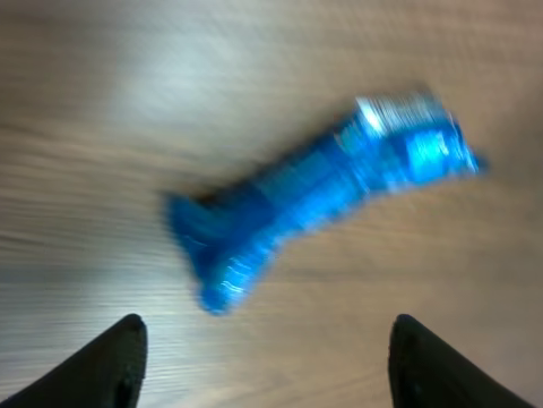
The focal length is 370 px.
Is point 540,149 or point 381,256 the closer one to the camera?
point 381,256

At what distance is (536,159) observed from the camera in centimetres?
29.5

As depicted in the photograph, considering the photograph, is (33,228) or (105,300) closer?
(33,228)

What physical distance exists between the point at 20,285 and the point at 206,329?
0.343 feet

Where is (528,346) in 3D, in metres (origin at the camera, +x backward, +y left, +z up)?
(-0.382, -0.267, -0.148)

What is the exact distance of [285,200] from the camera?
185 millimetres

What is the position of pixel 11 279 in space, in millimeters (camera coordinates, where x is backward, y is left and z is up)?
(-176, 128, -37)

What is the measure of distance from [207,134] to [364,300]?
16.9 centimetres

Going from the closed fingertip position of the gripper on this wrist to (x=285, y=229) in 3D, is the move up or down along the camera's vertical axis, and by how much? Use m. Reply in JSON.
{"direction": "up", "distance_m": 0.022}

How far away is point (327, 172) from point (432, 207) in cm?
11.7

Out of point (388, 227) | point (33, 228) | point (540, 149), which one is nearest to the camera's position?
point (33, 228)

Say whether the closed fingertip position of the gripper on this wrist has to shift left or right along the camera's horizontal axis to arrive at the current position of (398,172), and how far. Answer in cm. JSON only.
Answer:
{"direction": "right", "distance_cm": 7.4}

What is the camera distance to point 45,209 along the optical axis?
0.566 feet

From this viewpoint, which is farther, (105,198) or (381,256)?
(381,256)

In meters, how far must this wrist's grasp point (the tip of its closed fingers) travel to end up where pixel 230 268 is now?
0.08

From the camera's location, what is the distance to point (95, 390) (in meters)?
0.07

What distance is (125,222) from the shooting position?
18.9cm

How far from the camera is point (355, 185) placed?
0.648ft

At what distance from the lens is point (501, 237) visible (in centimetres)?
30.9

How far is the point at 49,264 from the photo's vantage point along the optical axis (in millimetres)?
181

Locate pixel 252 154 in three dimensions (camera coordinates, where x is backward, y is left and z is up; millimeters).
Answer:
(-204, 10, 27)

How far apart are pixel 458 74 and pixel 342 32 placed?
0.09 m

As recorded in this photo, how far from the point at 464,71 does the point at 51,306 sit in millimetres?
283

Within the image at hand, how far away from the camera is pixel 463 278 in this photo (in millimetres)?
307

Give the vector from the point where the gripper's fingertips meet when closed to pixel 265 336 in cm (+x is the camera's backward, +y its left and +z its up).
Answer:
(-15.2, 0.2, -5.5)

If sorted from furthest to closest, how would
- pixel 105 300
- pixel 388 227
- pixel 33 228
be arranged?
pixel 388 227 > pixel 105 300 > pixel 33 228

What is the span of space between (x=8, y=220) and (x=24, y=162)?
0.03m
